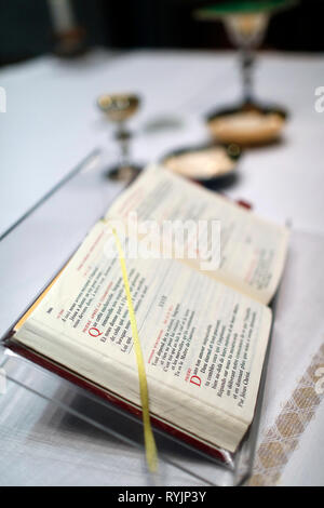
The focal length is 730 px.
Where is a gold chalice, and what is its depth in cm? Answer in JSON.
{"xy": [122, 134], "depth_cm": 118.8}
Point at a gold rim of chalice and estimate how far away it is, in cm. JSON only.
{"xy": [119, 106], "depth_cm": 118.8}
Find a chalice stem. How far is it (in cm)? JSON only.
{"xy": [246, 74], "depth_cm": 135.2}
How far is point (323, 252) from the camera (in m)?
0.98
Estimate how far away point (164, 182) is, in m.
0.98
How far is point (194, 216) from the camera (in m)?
0.94
